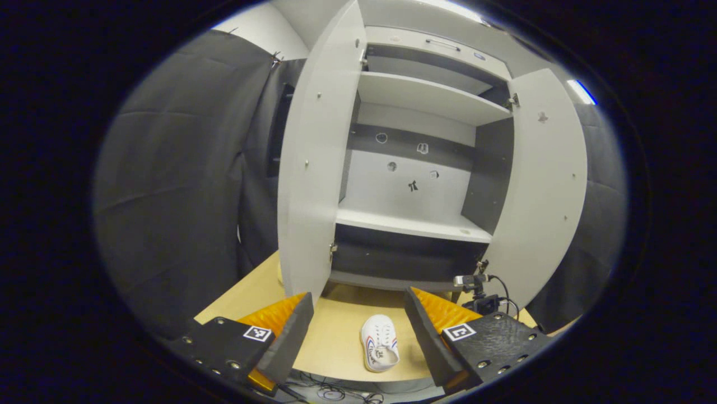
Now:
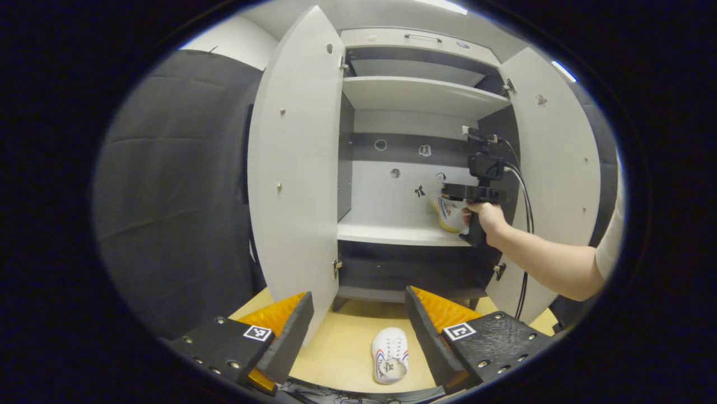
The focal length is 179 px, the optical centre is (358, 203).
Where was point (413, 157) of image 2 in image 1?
[410, 153]
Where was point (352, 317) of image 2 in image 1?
[340, 303]
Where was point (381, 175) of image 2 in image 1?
[378, 166]
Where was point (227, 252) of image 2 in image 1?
[214, 233]
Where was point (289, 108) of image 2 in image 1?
[322, 93]
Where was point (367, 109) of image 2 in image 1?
[373, 102]
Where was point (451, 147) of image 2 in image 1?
[447, 148]
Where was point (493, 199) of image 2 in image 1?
moved
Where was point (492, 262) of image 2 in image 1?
[475, 258]
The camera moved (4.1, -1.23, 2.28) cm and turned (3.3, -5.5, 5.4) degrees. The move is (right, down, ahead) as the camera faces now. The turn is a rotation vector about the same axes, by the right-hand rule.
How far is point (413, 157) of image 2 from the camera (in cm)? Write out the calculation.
In image 1: (410, 153)
Lens distortion: too large to triangulate
Depth by eye ≈ 57.6 cm
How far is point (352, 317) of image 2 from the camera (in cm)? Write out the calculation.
In image 1: (340, 303)
Lens distortion: too large to triangulate
Depth by eye ≈ 44.8 cm
